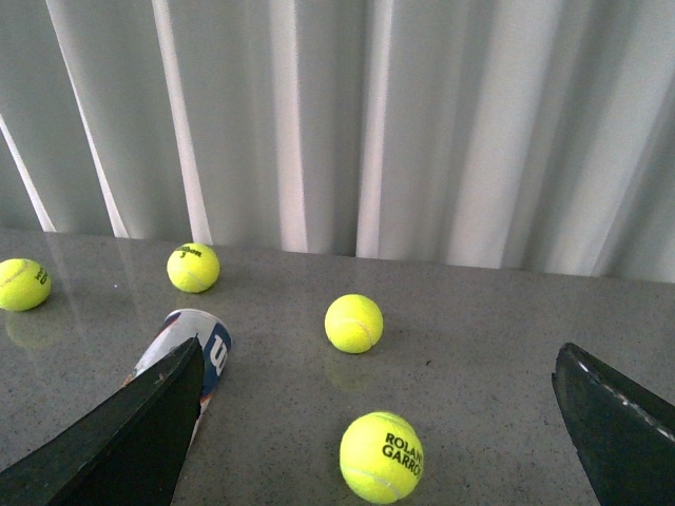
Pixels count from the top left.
which is deeper the spot at pixel (454, 376) or the spot at pixel (580, 238)
the spot at pixel (580, 238)
which is deeper the spot at pixel (379, 58) or the spot at pixel (111, 161)
the spot at pixel (111, 161)
Measure the straight-line distance from the spot at pixel (454, 376) to the spot at pixel (625, 276).
Straight line: 42.7 cm.
In this picture, how far from the camera is the spot at pixel (517, 248)?
Looks like 68.7 cm.
For the log: distance between the spot at pixel (379, 58) and the spot at pixel (111, 161)?
Approximately 42.7 cm.
